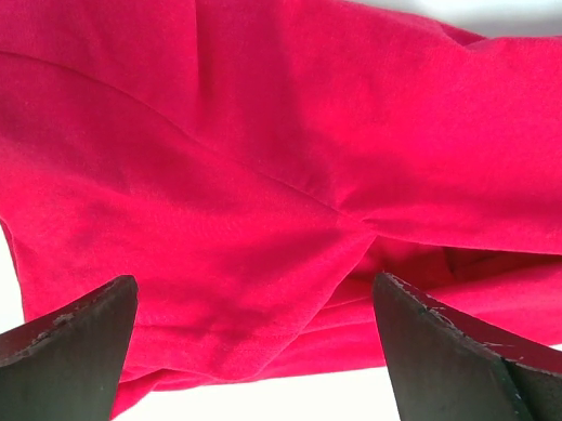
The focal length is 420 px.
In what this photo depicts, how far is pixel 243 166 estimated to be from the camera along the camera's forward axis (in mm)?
161

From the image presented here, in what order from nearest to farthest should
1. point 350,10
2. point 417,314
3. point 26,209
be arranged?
point 417,314, point 350,10, point 26,209

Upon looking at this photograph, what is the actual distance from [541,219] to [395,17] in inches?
4.05

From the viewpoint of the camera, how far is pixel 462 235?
0.580 feet

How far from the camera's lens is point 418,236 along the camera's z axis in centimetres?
17.4

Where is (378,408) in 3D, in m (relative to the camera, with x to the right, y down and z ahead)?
(0.064, 0.131, 0.275)

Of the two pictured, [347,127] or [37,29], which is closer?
[37,29]

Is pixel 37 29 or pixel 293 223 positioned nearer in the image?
pixel 37 29

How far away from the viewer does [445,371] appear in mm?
93

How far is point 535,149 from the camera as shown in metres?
0.178

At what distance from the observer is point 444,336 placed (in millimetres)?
93

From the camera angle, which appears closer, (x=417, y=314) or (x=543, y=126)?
(x=417, y=314)

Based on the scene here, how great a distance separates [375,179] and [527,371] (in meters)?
0.110

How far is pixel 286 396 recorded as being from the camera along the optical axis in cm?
26.5

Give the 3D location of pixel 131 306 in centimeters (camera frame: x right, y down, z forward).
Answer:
(-5.1, 3.3, 13.9)

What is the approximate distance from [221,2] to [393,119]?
2.93 inches

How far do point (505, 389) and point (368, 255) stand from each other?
0.442 feet

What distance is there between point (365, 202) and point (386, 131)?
0.093ft

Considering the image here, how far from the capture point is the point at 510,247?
181mm

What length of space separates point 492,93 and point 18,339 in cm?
16.8

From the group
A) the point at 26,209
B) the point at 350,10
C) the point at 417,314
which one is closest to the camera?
the point at 417,314

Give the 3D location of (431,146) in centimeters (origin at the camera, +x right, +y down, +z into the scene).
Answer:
(5.9, -2.5, 17.0)

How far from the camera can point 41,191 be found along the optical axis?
0.168 metres
